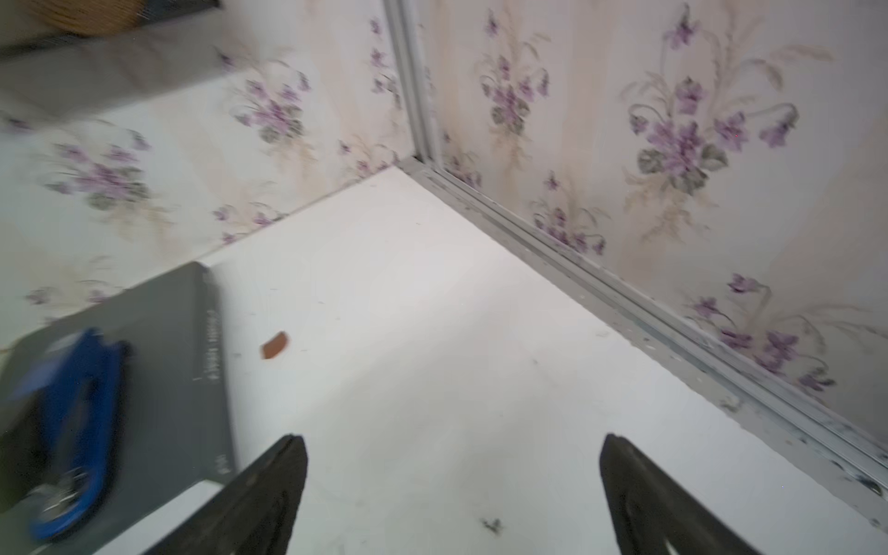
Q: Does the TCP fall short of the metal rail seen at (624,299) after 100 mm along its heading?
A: yes
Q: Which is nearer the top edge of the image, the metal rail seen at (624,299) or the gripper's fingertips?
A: the metal rail seen at (624,299)
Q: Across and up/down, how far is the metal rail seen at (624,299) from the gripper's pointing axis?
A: 19.1 cm to the right, then 8.0 cm down
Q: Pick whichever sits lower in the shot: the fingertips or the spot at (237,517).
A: the spot at (237,517)
